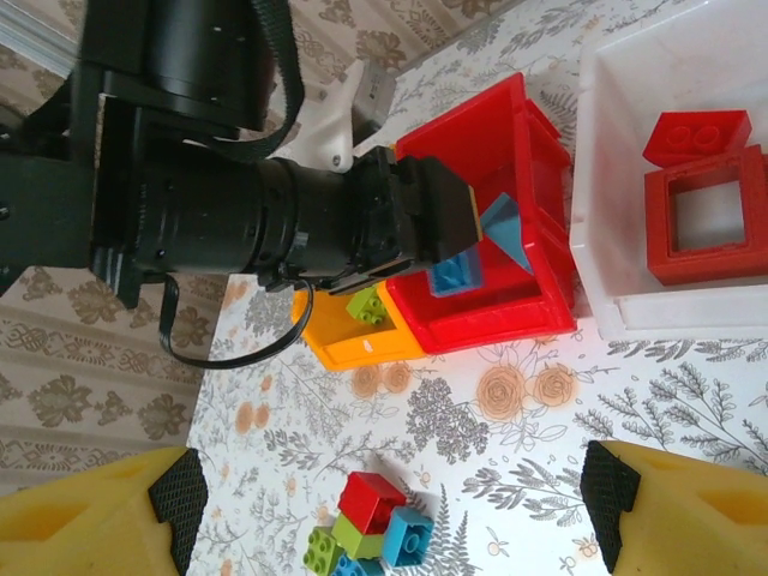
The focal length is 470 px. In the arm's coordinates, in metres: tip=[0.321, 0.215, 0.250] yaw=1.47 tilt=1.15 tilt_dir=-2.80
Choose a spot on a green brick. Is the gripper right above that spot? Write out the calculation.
Green brick: at (366, 306)
Spot straight below the gripper: (707, 516)
Gap right in the image ≈ -0.213 m
Gap up in the image ≈ 0.190 m
Image right, in the arm's axes = (cos(yaw), sin(yaw)) = (cos(1.47), sin(1.47)) = (0.101, 0.995)
Image up, in the arm's axes = (-sin(yaw), cos(yaw)) = (-0.995, 0.101)
Move = gap right × image right + gap up × image up = -0.213 × (0.101, 0.995) + 0.190 × (-0.995, 0.101) = (-0.211, -0.193) m
Target = tip + move = (0.321, 0.215) + (-0.211, -0.193) = (0.110, 0.022) m
Distance to move = √((-0.211)² + (-0.193)²) = 0.286 m
Lined up (within 0.02 m)? 0.286 ≥ 0.02, so no
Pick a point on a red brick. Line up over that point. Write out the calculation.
Red brick: at (696, 135)
Spot straight below the gripper: (707, 516)
Gap right in the image ≈ 0.067 m (measured parallel to the ground, though from here the point appears left of the landing spot)
Gap up in the image ≈ 0.199 m
Image right, in the arm's axes = (cos(yaw), sin(yaw)) = (cos(1.47), sin(1.47)) = (0.101, 0.995)
Image up, in the arm's axes = (-sin(yaw), cos(yaw)) = (-0.995, 0.101)
Move = gap right × image right + gap up × image up = 0.067 × (0.101, 0.995) + 0.199 × (-0.995, 0.101) = (-0.191, 0.087) m
Target = tip + move = (0.321, 0.215) + (-0.191, 0.087) = (0.130, 0.302) m
Distance to move = √((-0.191)² + 0.087²) = 0.210 m
Lined up before moving (within 0.02 m)? 0.210 ≥ 0.02, so no
